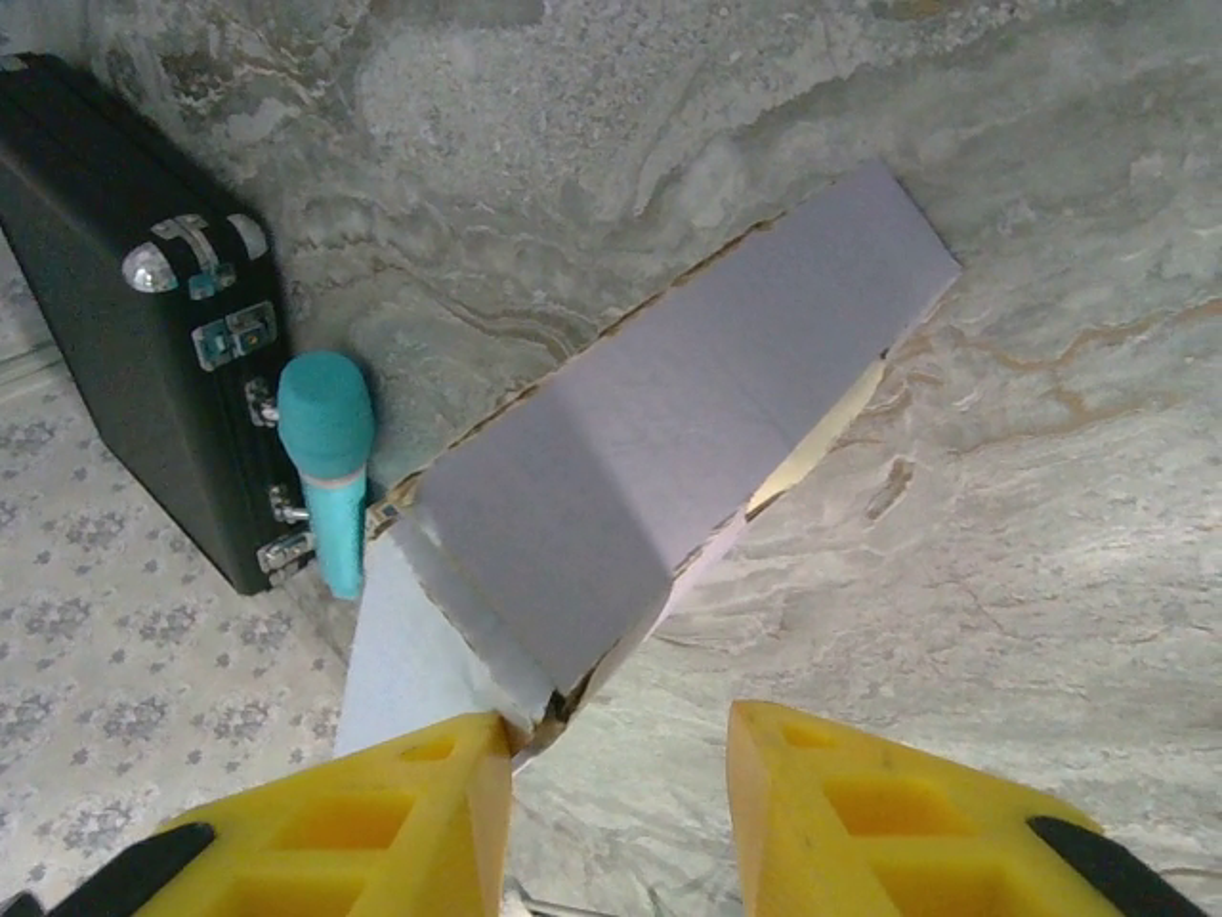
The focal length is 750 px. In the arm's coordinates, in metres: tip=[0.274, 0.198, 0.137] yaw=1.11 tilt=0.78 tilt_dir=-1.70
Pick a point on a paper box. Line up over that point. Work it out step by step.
Paper box: at (531, 554)
Spot straight below the gripper: (994, 356)
Gap right in the image ≈ -0.016 m
Gap up in the image ≈ 0.021 m (measured in the arm's xy plane; from this camera angle, the point appears below the landing spot)
Image right, in the arm's axes = (cos(yaw), sin(yaw)) = (cos(1.11), sin(1.11)) = (0.445, 0.896)
Image up, in the arm's axes = (-sin(yaw), cos(yaw)) = (-0.896, 0.445)
Move = gap right × image right + gap up × image up = -0.016 × (0.445, 0.896) + 0.021 × (-0.896, 0.445) = (-0.026, -0.005) m
New position = tip + move = (0.274, 0.198) + (-0.026, -0.005) = (0.248, 0.193) m
Length of the move = √((-0.026)² + (-0.005)²) = 0.026 m
Lined up before moving (within 0.02 m)? 0.026 ≥ 0.02, so no
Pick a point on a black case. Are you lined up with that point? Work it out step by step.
Black case: at (176, 367)
Spot straight below the gripper: (994, 356)
Gap right in the image ≈ -0.335 m
Gap up in the image ≈ -0.099 m
Image right, in the arm's axes = (cos(yaw), sin(yaw)) = (cos(1.11), sin(1.11)) = (0.445, 0.896)
Image up, in the arm's axes = (-sin(yaw), cos(yaw)) = (-0.896, 0.445)
Move = gap right × image right + gap up × image up = -0.335 × (0.445, 0.896) + (-0.099) × (-0.896, 0.445) = (-0.060, -0.344) m
New position = tip + move = (0.274, 0.198) + (-0.060, -0.344) = (0.214, -0.146) m
Length of the move = √((-0.060)² + (-0.344)²) = 0.349 m
Lined up (within 0.02 m)? 0.349 ≥ 0.02, so no
